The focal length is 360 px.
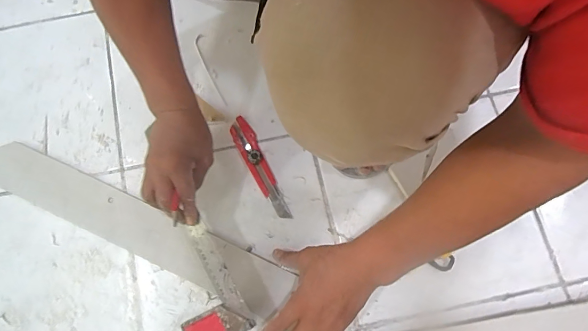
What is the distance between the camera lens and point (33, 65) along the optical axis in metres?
0.581

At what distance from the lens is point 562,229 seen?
1.844 feet

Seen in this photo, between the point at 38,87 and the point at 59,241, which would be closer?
the point at 59,241

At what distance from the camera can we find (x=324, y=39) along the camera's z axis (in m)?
0.199

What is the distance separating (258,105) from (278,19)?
368mm

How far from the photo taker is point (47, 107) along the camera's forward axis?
0.560m

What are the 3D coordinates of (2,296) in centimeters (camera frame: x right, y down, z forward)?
(-41.5, 18.5, 48.1)

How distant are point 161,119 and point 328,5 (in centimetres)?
28.6

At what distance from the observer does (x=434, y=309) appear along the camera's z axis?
50.8 cm

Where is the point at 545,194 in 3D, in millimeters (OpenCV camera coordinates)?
(207, 25, 320)

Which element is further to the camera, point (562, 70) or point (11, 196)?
point (11, 196)

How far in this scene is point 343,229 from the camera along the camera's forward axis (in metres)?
0.543

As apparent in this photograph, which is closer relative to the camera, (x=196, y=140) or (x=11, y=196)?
(x=196, y=140)

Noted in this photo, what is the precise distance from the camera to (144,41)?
1.253 feet

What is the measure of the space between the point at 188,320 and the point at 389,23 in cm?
44.6

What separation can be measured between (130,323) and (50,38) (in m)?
0.487

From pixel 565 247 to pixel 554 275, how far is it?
0.044 metres

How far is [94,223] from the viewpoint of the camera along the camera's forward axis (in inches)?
20.52

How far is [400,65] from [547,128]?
0.155 metres

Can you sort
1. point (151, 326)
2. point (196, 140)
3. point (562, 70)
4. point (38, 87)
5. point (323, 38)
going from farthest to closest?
point (38, 87)
point (151, 326)
point (196, 140)
point (562, 70)
point (323, 38)

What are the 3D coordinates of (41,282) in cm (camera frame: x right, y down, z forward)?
(-36.5, 16.9, 49.3)

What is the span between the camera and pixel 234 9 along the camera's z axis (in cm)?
63.2

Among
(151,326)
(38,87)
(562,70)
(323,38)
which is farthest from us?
(38,87)
